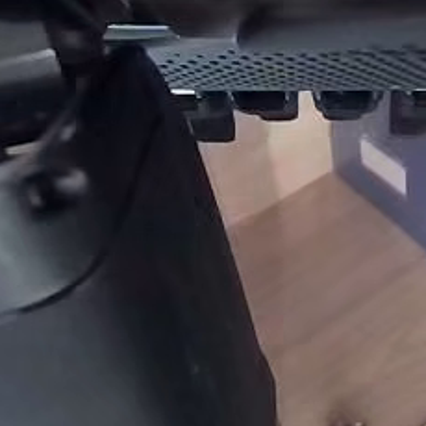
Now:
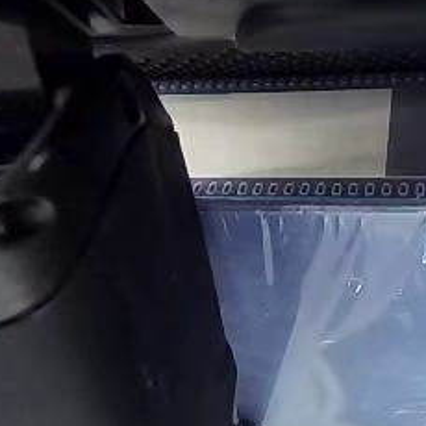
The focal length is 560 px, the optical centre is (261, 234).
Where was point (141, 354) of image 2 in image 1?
on the gripper
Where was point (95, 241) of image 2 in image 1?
on the gripper
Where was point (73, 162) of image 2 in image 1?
on the gripper
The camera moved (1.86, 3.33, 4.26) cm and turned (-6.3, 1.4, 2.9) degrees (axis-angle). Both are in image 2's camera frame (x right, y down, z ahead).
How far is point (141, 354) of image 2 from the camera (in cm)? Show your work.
In image 1: it moves with the camera, so can't triangulate
Depth ≈ 6.4 cm
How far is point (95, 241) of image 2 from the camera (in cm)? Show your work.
In image 1: it moves with the camera, so can't triangulate
Depth ≈ 5.5 cm
